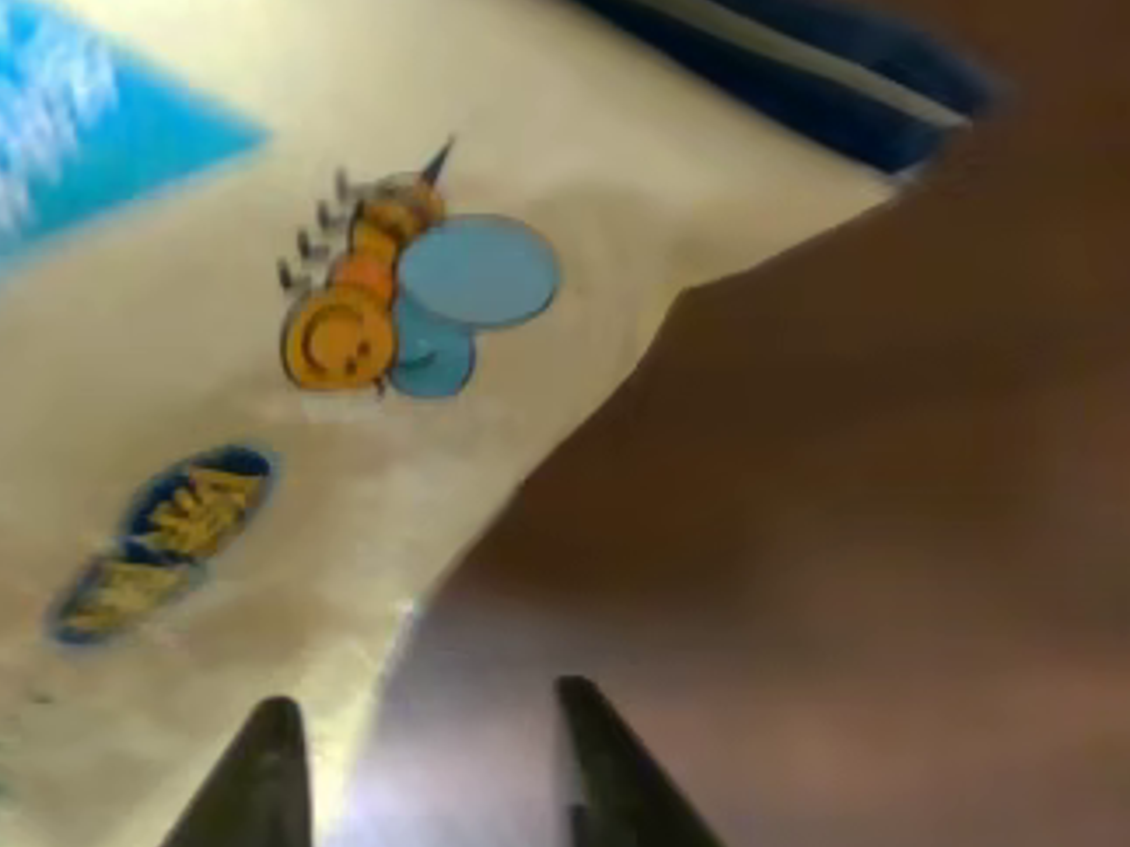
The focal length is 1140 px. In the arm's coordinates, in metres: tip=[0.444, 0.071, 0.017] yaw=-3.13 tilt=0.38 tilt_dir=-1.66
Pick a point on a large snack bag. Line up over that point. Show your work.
Large snack bag: pixel (152, 218)
Going straight down, the gripper lands at: (393, 696)
Offset right in the image ~ -0.023 m
Offset up in the image ~ 0.049 m
Image right, in the arm's axes = (cos(yaw), sin(yaw)) = (cos(-3.13), sin(-3.13)) = (-1.000, -0.012)
Image up, in the arm's axes = (-sin(yaw), cos(yaw)) = (0.012, -1.000)
Move = offset right * image right + offset up * image up = -0.023 * (-1.000, -0.012) + 0.049 * (0.012, -1.000) = (0.024, -0.049) m
Goal = tip + move = (0.444, 0.071) + (0.024, -0.049) = (0.468, 0.022) m
Distance to move = sqrt(0.024**2 + (-0.049)**2) = 0.055 m
Lined up before the move (within 0.02 m)? 0.055 >= 0.02, so no
